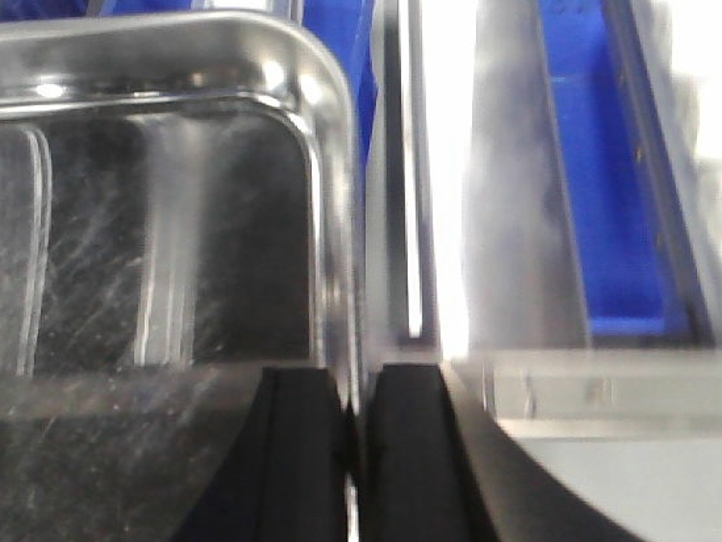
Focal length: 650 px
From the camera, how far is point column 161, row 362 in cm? 17.9
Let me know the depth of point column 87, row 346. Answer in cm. 18.6
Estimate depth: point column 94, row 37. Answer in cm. 18.0
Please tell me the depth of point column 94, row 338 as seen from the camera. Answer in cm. 18.6
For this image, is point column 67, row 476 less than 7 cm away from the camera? No.
